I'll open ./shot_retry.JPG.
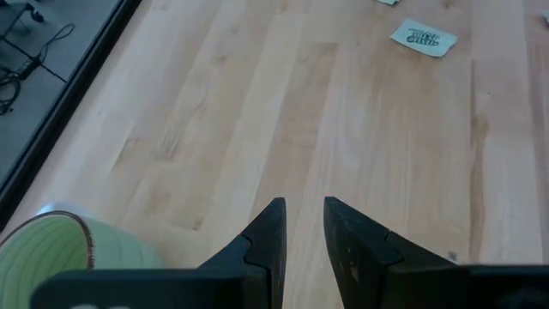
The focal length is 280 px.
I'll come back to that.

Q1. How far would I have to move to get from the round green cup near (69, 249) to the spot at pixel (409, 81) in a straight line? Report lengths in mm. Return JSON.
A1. {"answer_mm": 352}

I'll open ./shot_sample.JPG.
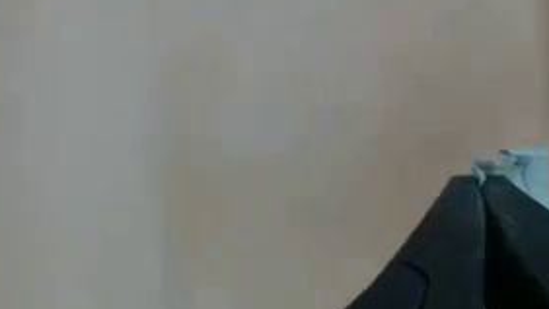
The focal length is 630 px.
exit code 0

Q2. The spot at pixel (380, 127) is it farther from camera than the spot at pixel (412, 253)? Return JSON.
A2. {"answer": true}

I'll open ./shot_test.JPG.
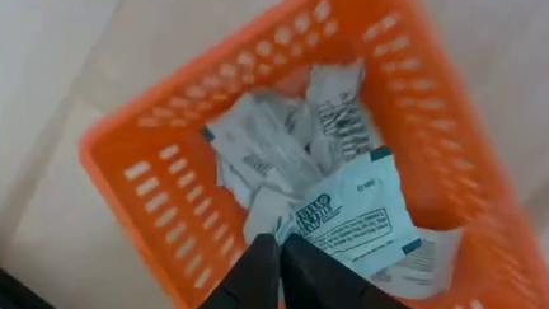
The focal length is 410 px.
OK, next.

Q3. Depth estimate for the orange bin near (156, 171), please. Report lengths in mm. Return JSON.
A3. {"answer_mm": 163}

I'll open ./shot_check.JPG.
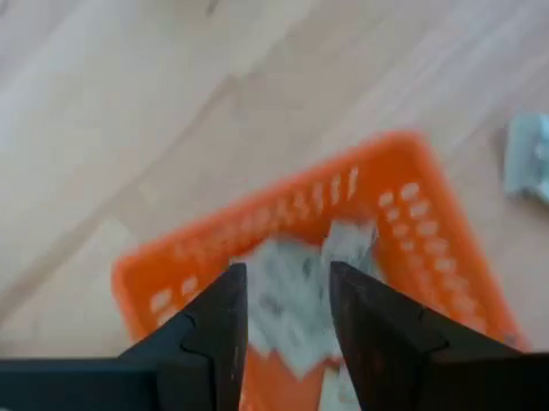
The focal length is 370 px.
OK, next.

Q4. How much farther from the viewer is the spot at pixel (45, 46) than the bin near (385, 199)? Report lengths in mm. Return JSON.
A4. {"answer_mm": 35}

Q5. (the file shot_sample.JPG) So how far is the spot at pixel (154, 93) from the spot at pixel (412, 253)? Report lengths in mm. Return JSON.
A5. {"answer_mm": 120}

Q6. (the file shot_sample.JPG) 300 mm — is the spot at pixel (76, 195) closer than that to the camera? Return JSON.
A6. {"answer": true}

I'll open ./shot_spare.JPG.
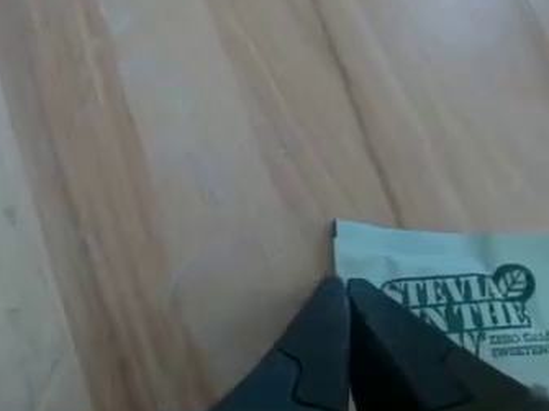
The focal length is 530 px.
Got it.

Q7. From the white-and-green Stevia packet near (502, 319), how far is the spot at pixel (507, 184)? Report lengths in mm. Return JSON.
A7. {"answer_mm": 35}

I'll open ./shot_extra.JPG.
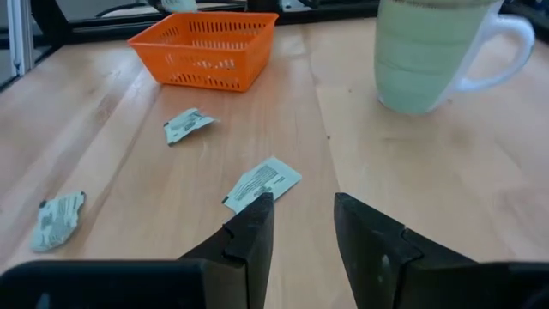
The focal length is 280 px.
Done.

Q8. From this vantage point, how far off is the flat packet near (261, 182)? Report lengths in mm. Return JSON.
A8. {"answer_mm": 220}

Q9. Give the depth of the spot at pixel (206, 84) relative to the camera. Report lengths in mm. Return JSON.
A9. {"answer_mm": 329}

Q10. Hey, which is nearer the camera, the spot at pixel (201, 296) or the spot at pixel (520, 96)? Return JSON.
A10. {"answer": "spot at pixel (201, 296)"}

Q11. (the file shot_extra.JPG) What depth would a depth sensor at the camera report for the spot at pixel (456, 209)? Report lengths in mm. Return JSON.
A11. {"answer_mm": 192}

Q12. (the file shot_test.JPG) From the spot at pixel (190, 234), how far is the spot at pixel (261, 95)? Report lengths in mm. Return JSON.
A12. {"answer_mm": 64}

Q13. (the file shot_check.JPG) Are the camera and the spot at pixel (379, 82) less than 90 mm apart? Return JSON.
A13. {"answer": false}

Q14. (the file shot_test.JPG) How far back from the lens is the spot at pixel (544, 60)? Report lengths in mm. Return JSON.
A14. {"answer_mm": 165}

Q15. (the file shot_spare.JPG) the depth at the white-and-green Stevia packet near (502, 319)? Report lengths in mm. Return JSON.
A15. {"answer_mm": 119}

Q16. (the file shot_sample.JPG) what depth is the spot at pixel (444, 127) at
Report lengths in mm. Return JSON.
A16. {"answer_mm": 174}

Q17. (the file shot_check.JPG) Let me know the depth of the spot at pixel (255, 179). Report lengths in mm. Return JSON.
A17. {"answer_mm": 179}

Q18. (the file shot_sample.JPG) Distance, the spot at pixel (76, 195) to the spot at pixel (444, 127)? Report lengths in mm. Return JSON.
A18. {"answer_mm": 102}

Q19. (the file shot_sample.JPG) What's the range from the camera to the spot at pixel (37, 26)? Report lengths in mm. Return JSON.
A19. {"answer_mm": 184}

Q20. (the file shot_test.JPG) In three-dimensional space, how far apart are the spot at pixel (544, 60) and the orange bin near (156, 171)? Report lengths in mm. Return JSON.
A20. {"answer_mm": 154}

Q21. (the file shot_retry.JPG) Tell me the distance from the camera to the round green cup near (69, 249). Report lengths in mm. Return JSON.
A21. {"answer_mm": 227}

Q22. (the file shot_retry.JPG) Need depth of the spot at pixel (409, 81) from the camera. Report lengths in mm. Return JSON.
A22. {"answer_mm": 289}

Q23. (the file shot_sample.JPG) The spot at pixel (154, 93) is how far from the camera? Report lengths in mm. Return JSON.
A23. {"answer_mm": 182}

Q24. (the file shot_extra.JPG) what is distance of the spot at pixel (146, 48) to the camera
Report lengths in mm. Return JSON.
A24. {"answer_mm": 310}

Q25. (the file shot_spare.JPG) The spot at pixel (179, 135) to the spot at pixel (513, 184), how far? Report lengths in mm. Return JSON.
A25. {"answer_mm": 84}

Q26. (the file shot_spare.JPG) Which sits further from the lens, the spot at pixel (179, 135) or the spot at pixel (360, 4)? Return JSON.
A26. {"answer": "spot at pixel (360, 4)"}

